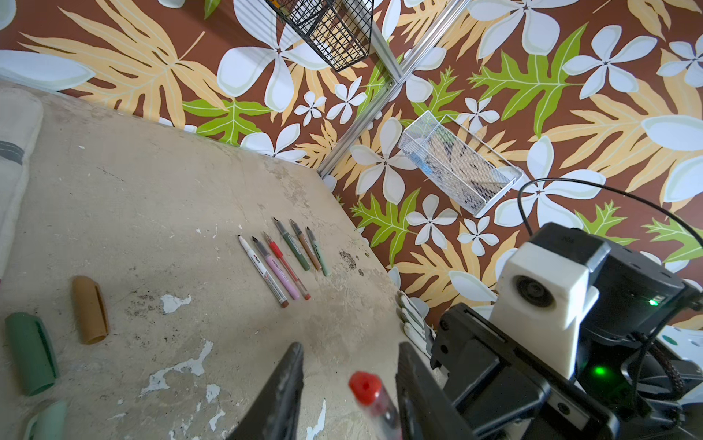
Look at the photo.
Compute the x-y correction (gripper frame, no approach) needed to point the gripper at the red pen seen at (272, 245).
left: 0.136 metres, down: 0.147 metres
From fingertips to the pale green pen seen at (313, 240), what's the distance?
around 0.447 metres
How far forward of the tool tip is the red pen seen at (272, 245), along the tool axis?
around 0.303 metres
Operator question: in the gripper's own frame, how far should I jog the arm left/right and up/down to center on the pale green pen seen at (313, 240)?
left: 0.079 metres, down: 0.196 metres
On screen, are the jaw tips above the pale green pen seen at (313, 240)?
no
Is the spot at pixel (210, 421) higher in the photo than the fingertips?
no
